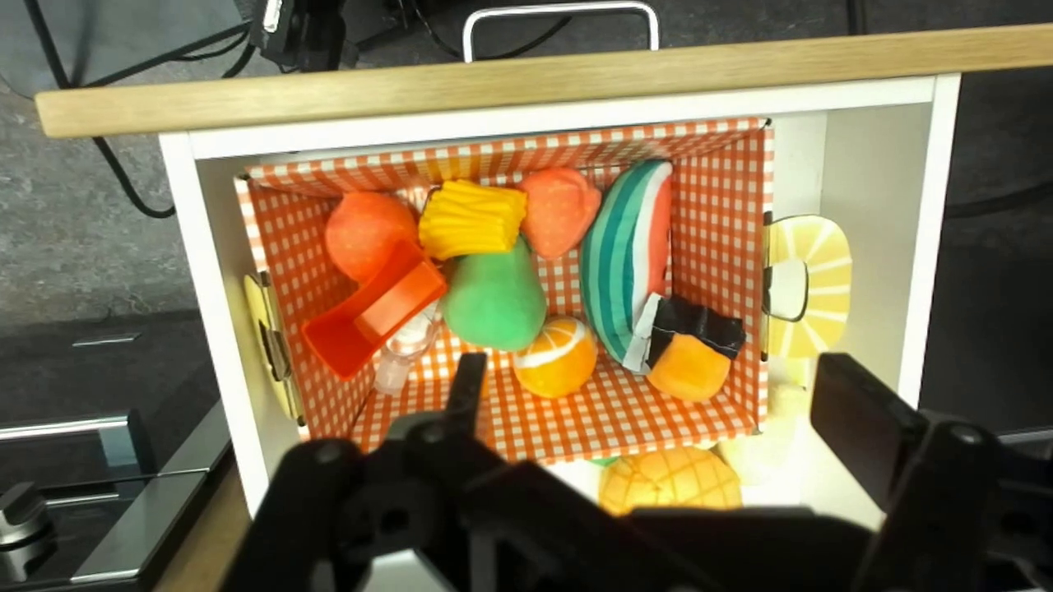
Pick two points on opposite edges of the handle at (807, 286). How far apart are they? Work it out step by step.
Actual size ≈ 7.8 cm
Opposite edges: (807, 357), (809, 215)
Apparent size = √((809 − 807)² + (357 − 215)²) = 142 px
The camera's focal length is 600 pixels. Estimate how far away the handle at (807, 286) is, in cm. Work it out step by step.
Distance from the camera = focal length × actual size / apparent size = 600 × 7.8 / 142 = 33.0 cm
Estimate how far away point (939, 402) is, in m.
0.576
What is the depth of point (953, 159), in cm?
118.0
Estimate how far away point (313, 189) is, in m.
0.312
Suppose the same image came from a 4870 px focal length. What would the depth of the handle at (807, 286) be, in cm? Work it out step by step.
Distance from the camera = focal length × actual size / apparent size = 4870 × 7.8 / 142 = 267.5 cm
